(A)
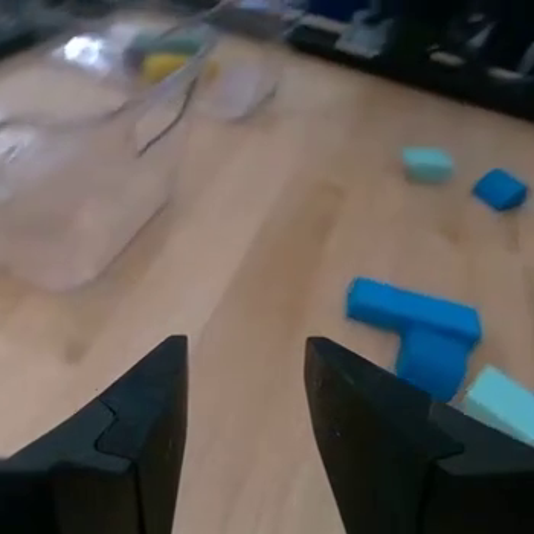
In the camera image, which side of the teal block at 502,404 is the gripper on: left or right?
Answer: left
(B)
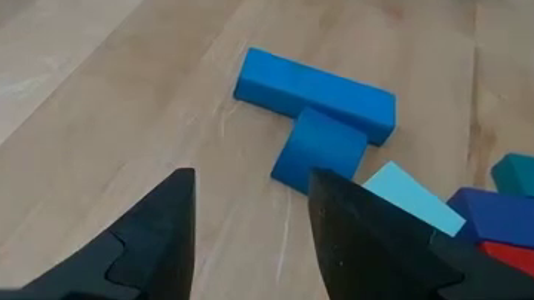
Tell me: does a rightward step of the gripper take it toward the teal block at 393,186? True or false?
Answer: true
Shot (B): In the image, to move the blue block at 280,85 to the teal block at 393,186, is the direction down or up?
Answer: down
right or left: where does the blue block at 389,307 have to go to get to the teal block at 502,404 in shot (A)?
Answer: right
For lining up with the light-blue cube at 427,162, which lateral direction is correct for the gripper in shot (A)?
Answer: right
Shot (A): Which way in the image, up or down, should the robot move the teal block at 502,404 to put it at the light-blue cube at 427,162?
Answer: up
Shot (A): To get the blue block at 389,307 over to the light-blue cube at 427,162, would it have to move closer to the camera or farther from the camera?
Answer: farther
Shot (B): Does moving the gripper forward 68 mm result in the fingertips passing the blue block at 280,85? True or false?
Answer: false
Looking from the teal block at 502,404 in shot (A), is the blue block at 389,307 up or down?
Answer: up
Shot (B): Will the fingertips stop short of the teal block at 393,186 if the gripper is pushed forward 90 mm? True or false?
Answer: false
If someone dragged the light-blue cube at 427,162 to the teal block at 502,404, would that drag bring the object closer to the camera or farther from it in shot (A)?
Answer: closer
